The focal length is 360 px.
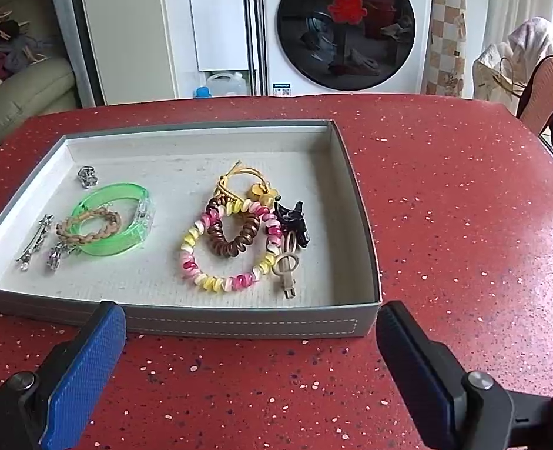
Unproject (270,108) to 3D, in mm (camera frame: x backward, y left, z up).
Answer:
(-440, 6, 146)

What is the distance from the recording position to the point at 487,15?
1.144m

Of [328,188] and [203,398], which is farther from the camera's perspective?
[328,188]

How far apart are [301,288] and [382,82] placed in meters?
1.218

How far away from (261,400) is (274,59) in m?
1.236

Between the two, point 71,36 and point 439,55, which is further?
point 439,55

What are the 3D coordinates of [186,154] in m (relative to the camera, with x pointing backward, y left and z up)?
(-0.355, 0.091, 0.072)

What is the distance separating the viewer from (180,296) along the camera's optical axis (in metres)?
0.230

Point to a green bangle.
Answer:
(136, 235)

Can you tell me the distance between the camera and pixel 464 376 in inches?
2.95

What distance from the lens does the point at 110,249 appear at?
0.821 feet

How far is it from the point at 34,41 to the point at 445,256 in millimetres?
1411

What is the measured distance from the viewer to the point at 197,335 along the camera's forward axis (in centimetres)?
20.7

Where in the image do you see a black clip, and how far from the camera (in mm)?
(294, 220), 259 mm

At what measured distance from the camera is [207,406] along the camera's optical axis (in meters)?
0.178

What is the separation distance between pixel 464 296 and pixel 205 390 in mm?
181

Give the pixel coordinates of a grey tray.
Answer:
[171,323]

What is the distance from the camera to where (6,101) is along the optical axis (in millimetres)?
726

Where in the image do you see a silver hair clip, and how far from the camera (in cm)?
[36, 241], 25.5 cm

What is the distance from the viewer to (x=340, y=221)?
28.0cm
